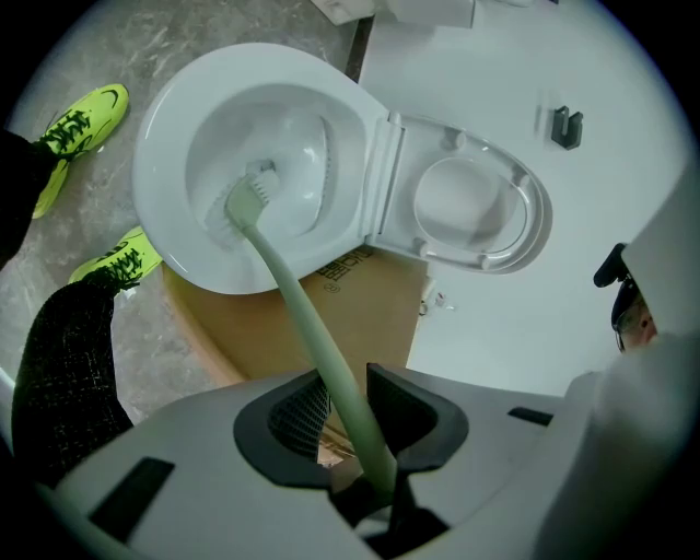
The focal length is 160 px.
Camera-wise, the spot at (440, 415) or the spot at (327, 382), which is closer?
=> spot at (440, 415)
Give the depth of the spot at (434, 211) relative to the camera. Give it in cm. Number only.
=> 46.7
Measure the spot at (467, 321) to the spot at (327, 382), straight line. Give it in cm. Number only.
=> 92.9
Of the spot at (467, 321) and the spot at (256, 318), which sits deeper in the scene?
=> spot at (467, 321)
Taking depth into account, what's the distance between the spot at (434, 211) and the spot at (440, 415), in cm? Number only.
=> 55.1
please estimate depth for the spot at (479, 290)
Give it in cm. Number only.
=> 67.6
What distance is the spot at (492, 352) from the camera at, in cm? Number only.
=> 76.5
